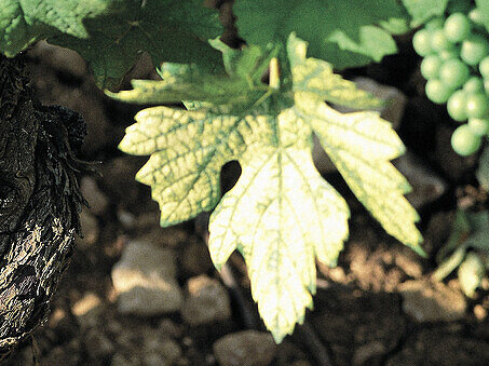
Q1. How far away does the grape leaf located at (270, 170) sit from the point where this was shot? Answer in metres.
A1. 0.541 meters.

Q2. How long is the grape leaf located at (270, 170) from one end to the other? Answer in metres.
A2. 0.130 meters.

